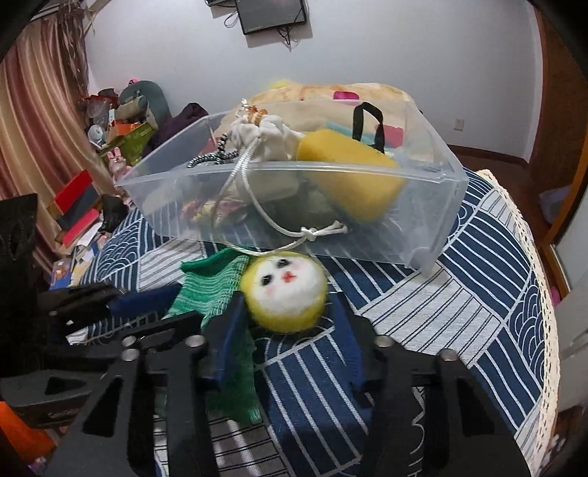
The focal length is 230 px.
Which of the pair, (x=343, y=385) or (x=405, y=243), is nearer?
(x=343, y=385)

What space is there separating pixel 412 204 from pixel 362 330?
64 millimetres

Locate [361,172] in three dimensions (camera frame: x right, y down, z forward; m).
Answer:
(0.033, -0.032, 0.095)

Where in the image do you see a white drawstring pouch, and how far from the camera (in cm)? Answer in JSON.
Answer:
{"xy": [265, 139], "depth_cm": 11.5}

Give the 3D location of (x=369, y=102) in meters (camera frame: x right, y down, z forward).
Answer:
(0.081, -0.139, 0.182)

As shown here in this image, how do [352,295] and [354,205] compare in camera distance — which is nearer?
[354,205]

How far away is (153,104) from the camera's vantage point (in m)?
1.205

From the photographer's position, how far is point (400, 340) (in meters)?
0.105

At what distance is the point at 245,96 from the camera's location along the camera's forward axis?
1291 millimetres

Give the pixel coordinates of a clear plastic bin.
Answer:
(368, 235)

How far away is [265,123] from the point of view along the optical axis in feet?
0.389

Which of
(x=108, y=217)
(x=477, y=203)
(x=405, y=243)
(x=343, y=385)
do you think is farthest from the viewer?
(x=108, y=217)

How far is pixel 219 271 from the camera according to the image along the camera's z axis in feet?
0.459

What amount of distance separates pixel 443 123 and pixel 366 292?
5.661 ft

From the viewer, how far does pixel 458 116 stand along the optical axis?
1.077 meters

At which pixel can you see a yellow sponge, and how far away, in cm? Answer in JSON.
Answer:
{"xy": [349, 176], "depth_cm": 9.8}

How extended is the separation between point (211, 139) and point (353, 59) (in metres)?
1.330

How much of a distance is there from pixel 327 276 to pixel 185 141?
218mm

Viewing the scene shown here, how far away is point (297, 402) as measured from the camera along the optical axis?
95 millimetres

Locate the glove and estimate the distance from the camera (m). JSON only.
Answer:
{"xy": [210, 290], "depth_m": 0.133}

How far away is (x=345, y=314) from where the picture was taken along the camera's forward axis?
0.096 m
